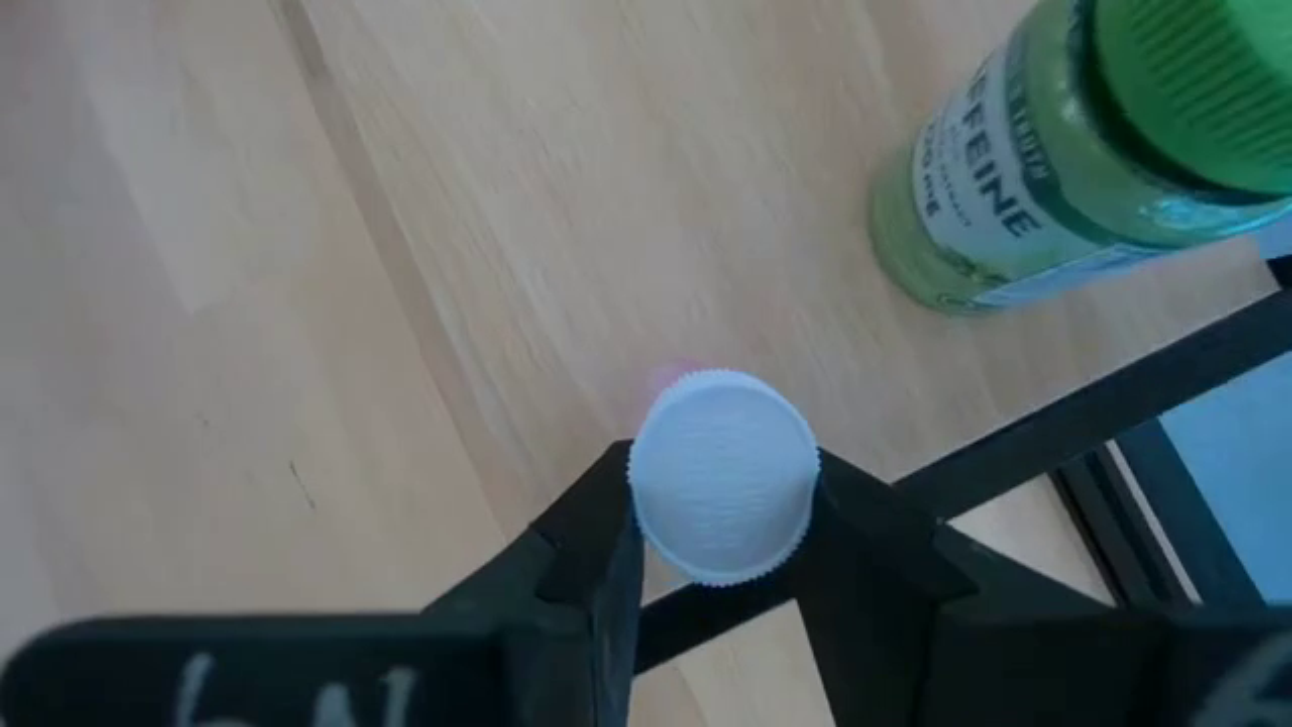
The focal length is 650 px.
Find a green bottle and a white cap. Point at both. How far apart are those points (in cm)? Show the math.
Green bottle: at (1101, 160), depth ≈ 8.7 cm
White cap: at (723, 461), depth ≈ 8.6 cm
Difference in the image plane ≈ 6.5 cm
Depth difference = 8.7 − 8.6 = 0.1 cm
Straight-line distance = √(difference in the image plane² + depth difference²) = √(6.5² + 0.1²) = 6.5 cm
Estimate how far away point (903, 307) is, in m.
0.155
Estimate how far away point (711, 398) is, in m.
0.087
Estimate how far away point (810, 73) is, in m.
0.162
